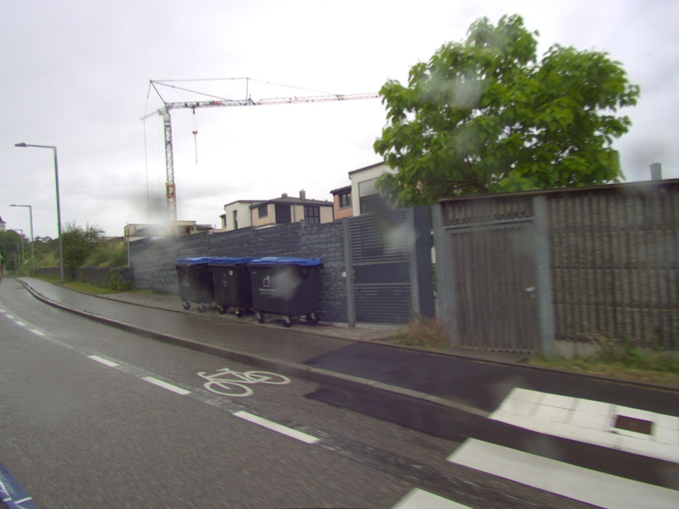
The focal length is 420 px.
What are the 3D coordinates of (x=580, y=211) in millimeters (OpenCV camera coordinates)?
(3387, -589, 6096)

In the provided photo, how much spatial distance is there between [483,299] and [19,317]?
42.5 feet

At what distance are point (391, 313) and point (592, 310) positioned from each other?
3131 millimetres

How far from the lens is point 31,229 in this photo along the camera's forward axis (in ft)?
157

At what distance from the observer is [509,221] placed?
6622 mm

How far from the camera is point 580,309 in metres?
6.11

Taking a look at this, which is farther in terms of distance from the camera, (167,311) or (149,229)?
(149,229)

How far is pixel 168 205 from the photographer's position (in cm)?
6280

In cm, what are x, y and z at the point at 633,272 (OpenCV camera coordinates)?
(392, 24, 580)

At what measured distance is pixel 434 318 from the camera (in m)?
7.14

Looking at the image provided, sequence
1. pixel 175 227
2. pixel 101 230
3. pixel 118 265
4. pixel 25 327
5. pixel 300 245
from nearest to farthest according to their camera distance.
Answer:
1. pixel 300 245
2. pixel 25 327
3. pixel 118 265
4. pixel 101 230
5. pixel 175 227

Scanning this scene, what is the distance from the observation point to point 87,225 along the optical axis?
93.5ft

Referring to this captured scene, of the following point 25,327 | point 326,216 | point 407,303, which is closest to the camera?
point 407,303

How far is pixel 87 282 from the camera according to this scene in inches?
902

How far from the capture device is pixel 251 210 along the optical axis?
44.0 m

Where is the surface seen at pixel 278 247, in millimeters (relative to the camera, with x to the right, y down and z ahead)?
(-1427, -166, 9746)

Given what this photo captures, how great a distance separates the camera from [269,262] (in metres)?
8.21

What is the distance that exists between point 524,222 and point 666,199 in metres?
1.68

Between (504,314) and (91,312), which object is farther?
(91,312)

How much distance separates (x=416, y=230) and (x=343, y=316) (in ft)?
7.53

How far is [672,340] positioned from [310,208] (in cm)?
3981

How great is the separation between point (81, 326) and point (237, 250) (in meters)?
4.23

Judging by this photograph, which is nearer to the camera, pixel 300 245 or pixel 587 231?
pixel 587 231
